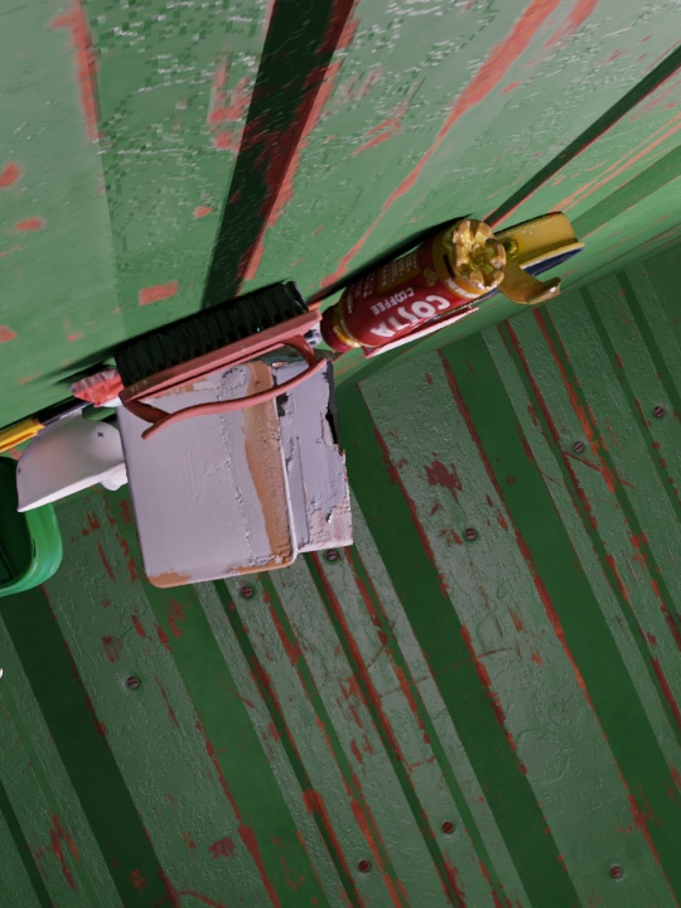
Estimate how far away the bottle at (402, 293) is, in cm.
91.3
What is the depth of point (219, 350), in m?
0.761
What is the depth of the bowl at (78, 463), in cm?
100.7
